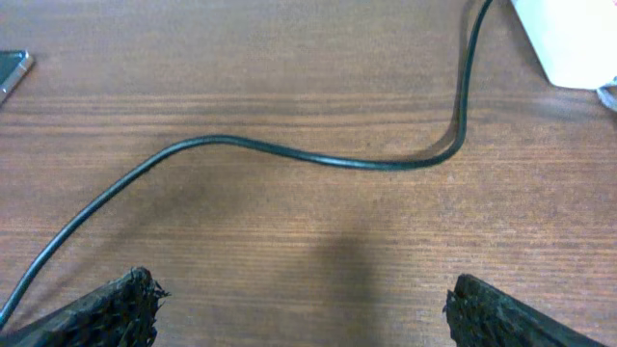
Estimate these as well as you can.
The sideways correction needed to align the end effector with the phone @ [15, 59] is 23cm left.
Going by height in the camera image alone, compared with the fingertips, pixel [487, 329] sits lower.
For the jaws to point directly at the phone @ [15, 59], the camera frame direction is up.
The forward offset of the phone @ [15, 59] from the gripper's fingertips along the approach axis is 19cm.
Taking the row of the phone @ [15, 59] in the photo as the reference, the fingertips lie below it.
